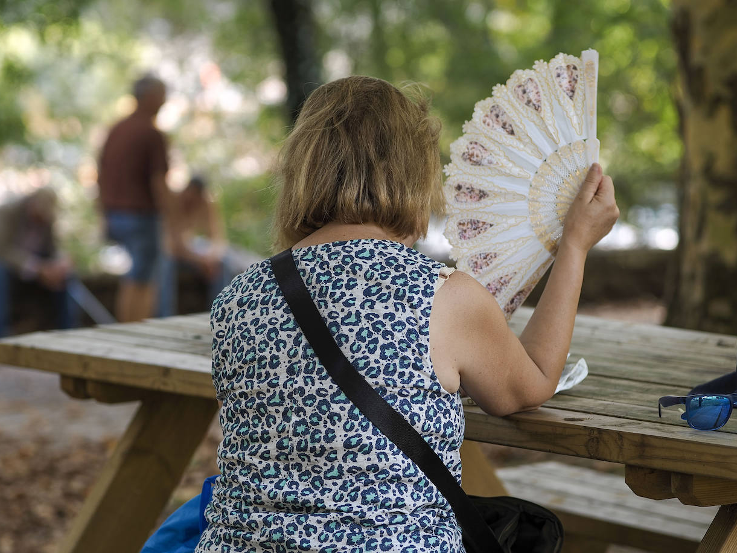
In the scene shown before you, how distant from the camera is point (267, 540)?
8.98 feet

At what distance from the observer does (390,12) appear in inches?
757

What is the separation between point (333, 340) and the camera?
276 centimetres

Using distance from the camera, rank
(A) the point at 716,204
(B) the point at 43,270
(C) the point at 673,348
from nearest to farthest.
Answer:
(C) the point at 673,348
(A) the point at 716,204
(B) the point at 43,270

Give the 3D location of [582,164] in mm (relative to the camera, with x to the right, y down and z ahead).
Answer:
(412, -216, 3349)

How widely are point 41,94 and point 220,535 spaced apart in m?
24.1

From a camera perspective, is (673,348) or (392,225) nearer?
(392,225)

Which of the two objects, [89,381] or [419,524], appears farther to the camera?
[89,381]

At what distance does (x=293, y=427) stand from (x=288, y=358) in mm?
116

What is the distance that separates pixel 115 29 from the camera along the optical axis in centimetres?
2709

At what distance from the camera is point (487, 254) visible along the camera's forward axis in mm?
3574

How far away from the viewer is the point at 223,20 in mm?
24241

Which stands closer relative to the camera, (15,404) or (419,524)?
(419,524)

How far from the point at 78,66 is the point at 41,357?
2160 cm

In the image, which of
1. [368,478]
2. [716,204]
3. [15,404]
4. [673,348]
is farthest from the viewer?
[15,404]

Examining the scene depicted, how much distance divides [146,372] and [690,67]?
4.90 metres

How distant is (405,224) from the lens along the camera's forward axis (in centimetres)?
311

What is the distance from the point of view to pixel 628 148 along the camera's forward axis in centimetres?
2072

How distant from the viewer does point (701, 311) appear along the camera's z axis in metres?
8.49

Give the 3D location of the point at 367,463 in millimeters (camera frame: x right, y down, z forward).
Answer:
(-1, 291, 2709)

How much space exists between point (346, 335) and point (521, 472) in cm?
361

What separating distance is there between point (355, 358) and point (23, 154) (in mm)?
21241

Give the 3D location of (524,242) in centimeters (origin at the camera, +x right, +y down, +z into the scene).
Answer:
(32, -7, 354)
